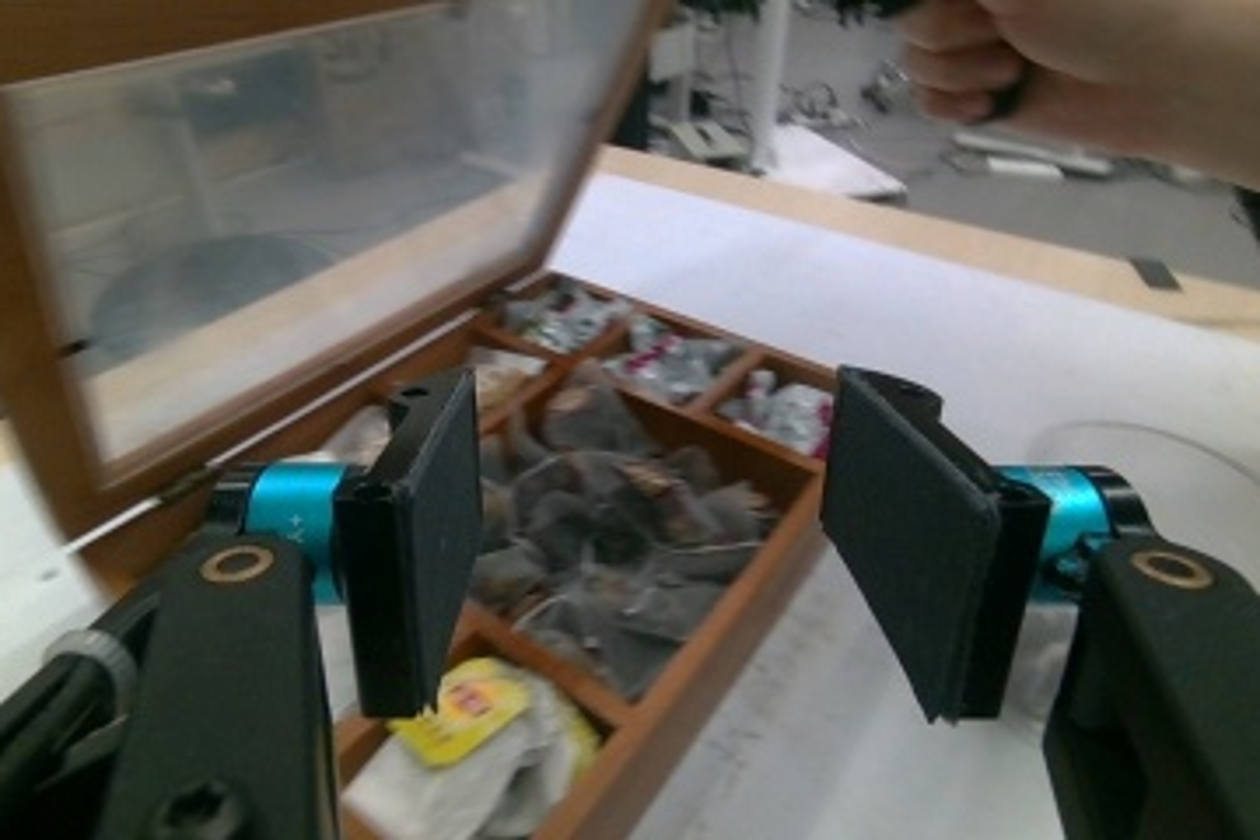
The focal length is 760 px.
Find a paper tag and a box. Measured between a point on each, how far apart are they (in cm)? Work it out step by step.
Paper tag: pixel (481, 694), depth ≈ 21.2 cm
Box: pixel (246, 187), depth ≈ 20.6 cm
Difference across the image ≈ 15.4 cm
Depth difference = 21.2 - 20.6 = 0.6 cm
Straight-line distance = √(difference across the image² + depth difference²) = √(15.4² + 0.6²) = 15.4 cm
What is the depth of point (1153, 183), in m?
2.504
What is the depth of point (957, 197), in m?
2.434
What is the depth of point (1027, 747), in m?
0.251
